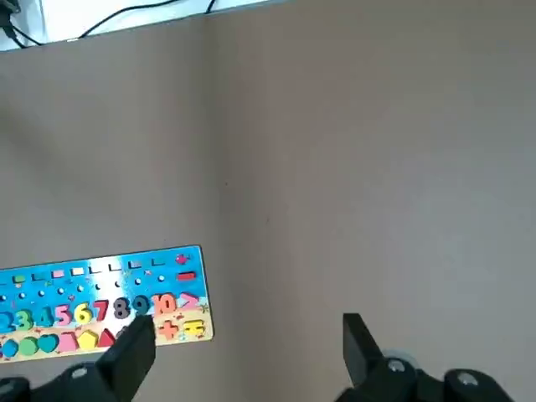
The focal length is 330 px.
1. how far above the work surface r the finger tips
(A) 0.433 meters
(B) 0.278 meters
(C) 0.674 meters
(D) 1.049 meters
A
